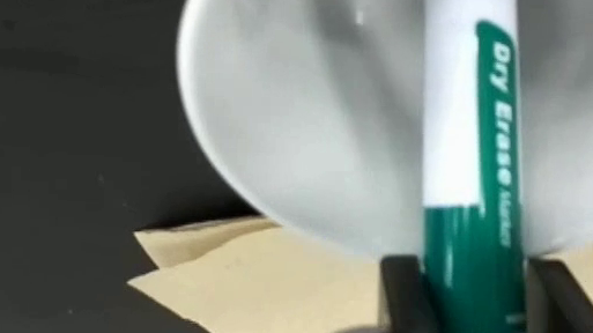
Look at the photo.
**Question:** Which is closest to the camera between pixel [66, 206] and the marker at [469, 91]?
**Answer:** marker at [469, 91]

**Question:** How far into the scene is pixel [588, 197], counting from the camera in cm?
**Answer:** 16.4

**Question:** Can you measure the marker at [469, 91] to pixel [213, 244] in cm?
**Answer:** 16.6

